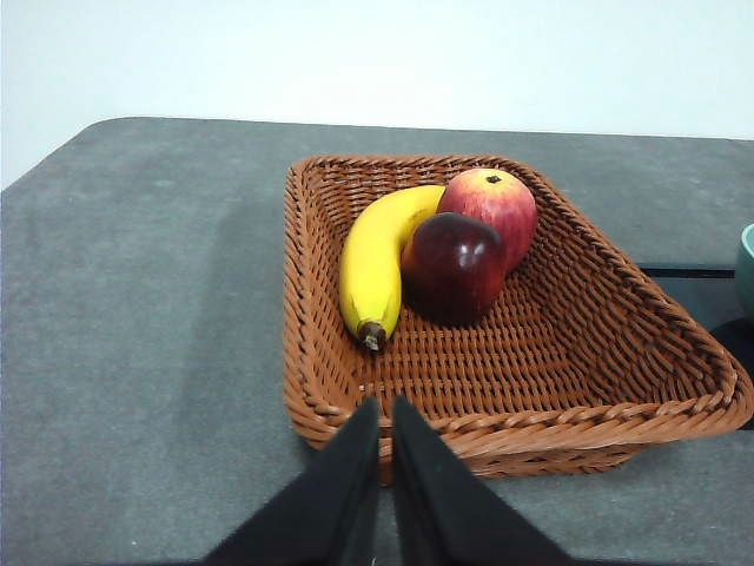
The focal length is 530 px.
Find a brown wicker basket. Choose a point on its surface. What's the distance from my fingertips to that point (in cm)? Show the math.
Where the fingertips would meet: at (390, 412), depth ≈ 12.3 cm
Brown wicker basket: at (584, 370), depth ≈ 30.3 cm
Forward = object depth - fingertip depth = 30.3 - 12.3 = 18.0 cm
Right of the fingertips ≈ 11.1 cm
Down from the fingertips ≈ 2.0 cm
Total distance = sqrt(forward^2 + right^2 + down^2) = sqrt(18.0^2 + 11.1^2 + 2.0^2) = 21.2 cm
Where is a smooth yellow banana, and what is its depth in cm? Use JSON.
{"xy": [378, 236], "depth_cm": 34.3}
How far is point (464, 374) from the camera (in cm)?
30.2
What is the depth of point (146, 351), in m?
0.314
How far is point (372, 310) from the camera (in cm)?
28.5
